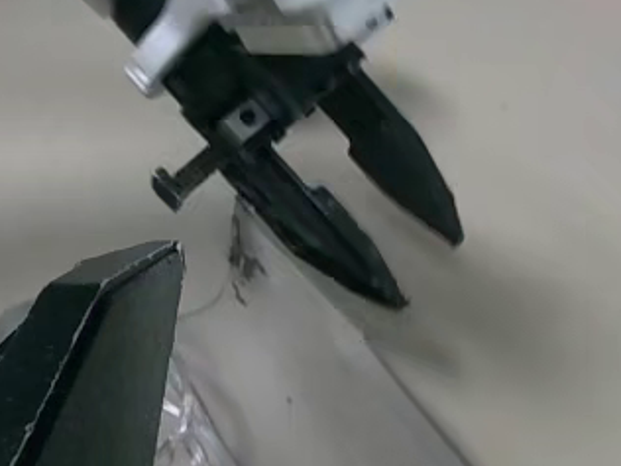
In this image, the depth of pixel column 431, row 219 is roughly 26.3 cm.
Looking at pixel column 256, row 374 and pixel column 56, row 366, the one further back is pixel column 256, row 374.
Looking at pixel column 370, row 293 and pixel column 270, row 18, the one further back is pixel column 370, row 293.
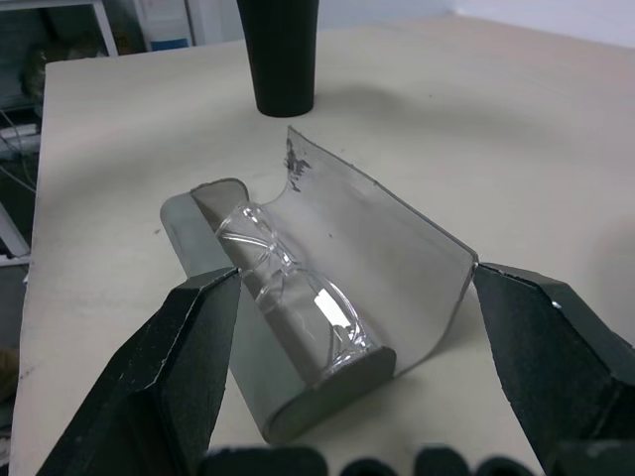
In this image, the depth of pixel column 192, row 302 is roughly 7.4 cm.
Looking at pixel column 485, row 290 and pixel column 123, row 363, the one further back is pixel column 485, row 290.
Looking at pixel column 293, row 189 and pixel column 532, row 322, the one further back is pixel column 293, row 189.
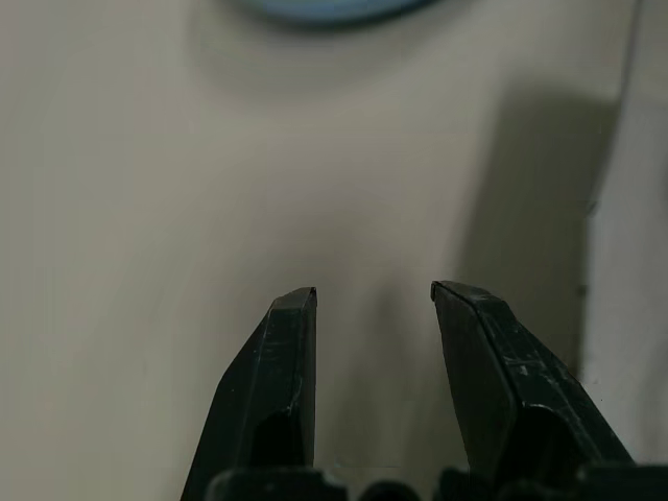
In this image, the depth of pixel column 457, row 366 is roughly 8.7 cm.
Looking at pixel column 649, row 327 and pixel column 415, row 23, the one further back is pixel column 415, row 23.
Looking at pixel column 199, row 19 and pixel column 439, row 186, the one further back is pixel column 199, row 19.
